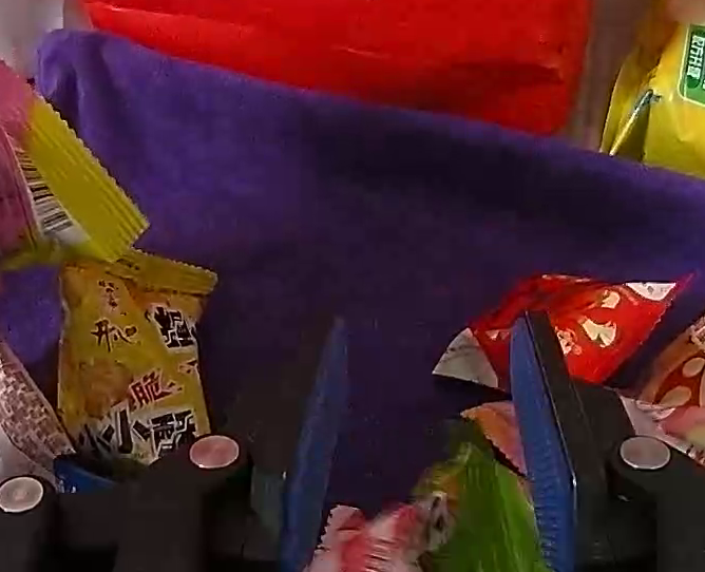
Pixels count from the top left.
### When you look at this photo, can you tell me which of the two, pixel 192,69 or pixel 448,498, is positioned farther away from the camera that took it? Tell me briefly.
Probably pixel 192,69.

### how far away is pixel 286,72 from the camera in this shot
Tell me briefly.
Approximately 0.250 metres.

### What's the distance from my viewpoint to pixel 147,95? Tell me briefly.
Approximately 0.260 metres.

### Pick the farther one: pixel 412,525 or pixel 81,450. Answer in a sentence.
That's pixel 81,450.

